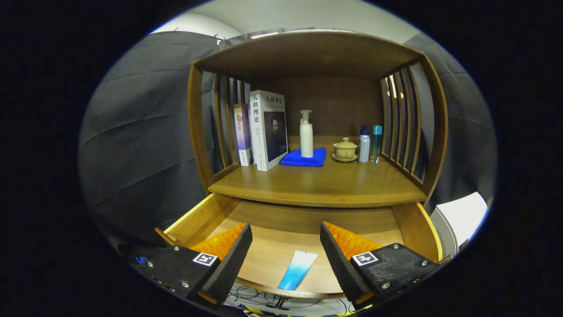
Prompt: What is the distance between the camera and the white pump bottle near (306, 134) in inches? A rough figure will do.
Response: 18 in

Prompt: What is the distance between the camera and the lidded tea bowl near (345, 149) in inches? A rough figure will do.
Response: 17 in

Prompt: What is the distance between the camera and the surface at (262, 87) in inches? A rough figure will do.
Response: 21 in

Prompt: What is the distance between the camera and the folded blue cloth near (302, 161) in inches? A rough figure will do.
Response: 17 in

Prompt: What is the distance between the camera and the countertop near (325, 185) in inches? A rough figure will do.
Response: 12 in

Prompt: What is the distance between the camera and the blue-and-white tube near (297, 270) in inches? A rough figure will do.
Response: 8 in

